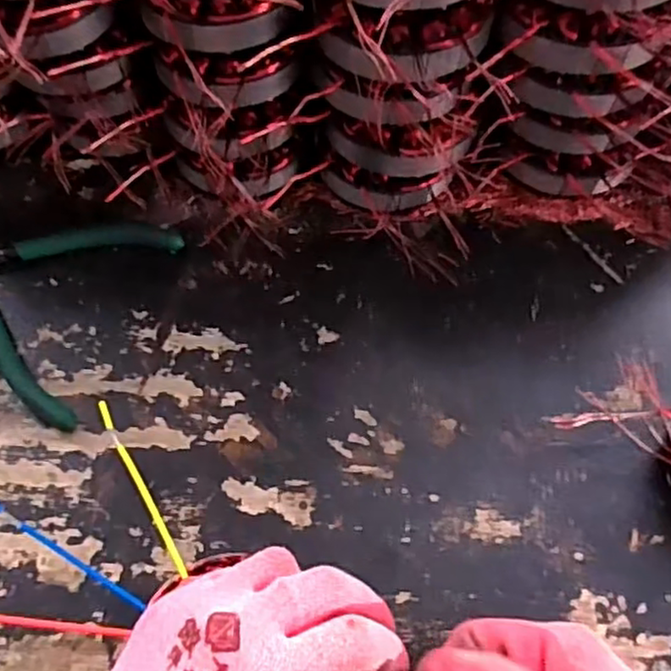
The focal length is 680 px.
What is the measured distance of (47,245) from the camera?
0.394 meters

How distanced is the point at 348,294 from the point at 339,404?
0.068m

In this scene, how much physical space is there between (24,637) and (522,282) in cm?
31.6

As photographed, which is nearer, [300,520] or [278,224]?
[300,520]

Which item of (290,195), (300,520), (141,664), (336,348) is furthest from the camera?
(290,195)

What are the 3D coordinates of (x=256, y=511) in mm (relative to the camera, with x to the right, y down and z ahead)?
(-40, 87, 338)

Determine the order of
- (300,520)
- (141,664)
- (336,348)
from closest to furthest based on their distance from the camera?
(141,664)
(300,520)
(336,348)

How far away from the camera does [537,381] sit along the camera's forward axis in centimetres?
37.8

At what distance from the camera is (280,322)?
386 millimetres

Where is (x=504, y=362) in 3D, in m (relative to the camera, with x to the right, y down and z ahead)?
(0.091, 0.014, 0.382)

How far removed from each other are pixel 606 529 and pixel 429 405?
3.97 inches

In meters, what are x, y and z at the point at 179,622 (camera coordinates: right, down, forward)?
(-0.058, 0.105, 0.249)

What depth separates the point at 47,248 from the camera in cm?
39.3

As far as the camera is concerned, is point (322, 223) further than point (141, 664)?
Yes

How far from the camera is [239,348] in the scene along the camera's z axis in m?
0.378

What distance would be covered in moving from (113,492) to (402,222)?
0.226 metres

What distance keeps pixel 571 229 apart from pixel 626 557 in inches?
7.36

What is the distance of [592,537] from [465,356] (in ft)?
0.352

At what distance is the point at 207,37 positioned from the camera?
1.091ft

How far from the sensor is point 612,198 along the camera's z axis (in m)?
0.428

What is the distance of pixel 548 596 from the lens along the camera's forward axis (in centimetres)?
32.9

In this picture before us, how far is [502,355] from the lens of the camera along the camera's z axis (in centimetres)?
38.3
